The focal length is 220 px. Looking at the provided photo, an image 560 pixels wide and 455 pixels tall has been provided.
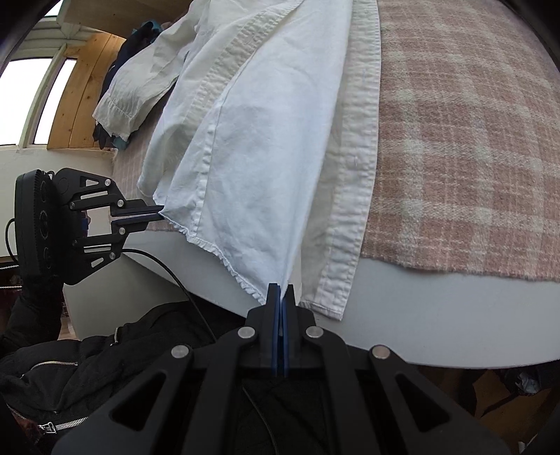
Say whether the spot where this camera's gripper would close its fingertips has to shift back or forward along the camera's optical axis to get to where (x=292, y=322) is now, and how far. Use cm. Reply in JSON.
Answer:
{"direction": "back", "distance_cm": 4.9}

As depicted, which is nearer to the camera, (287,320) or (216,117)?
(287,320)

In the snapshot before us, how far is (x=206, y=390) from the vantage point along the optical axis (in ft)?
0.143

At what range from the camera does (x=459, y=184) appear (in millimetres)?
90

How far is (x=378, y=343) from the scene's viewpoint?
0.390ft

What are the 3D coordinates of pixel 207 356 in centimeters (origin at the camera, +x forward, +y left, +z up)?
(6.2, 2.5, -4.1)

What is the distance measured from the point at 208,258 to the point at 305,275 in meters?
0.114

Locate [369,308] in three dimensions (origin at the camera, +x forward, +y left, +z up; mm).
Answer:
(124, -57, -48)

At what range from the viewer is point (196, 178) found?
0.169 meters

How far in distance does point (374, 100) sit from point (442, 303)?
0.137 meters

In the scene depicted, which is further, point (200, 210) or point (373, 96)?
point (200, 210)

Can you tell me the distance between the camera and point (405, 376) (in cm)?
4.5

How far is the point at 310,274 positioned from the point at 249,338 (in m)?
0.079

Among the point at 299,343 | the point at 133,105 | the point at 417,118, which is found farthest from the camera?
the point at 133,105

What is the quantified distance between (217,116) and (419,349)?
0.746ft

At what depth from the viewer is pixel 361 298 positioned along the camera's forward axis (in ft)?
0.417

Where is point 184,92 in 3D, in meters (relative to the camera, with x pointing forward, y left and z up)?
(0.161, 0.093, 0.138)

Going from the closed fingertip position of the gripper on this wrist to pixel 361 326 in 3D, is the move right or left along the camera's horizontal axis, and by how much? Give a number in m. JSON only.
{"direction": "right", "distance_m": 0.053}

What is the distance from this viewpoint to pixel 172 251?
0.255 metres

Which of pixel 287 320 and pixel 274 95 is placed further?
pixel 274 95

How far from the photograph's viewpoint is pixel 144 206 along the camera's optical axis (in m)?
0.181

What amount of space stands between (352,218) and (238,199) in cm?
7.7

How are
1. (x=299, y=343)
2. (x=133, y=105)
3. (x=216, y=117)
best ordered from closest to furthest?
(x=299, y=343) < (x=216, y=117) < (x=133, y=105)

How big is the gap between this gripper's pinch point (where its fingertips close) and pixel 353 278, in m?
0.047

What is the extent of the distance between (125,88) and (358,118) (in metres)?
0.410

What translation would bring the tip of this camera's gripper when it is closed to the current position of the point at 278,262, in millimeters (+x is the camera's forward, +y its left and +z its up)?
(3, 2, 19)

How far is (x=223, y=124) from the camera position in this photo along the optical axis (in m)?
0.149
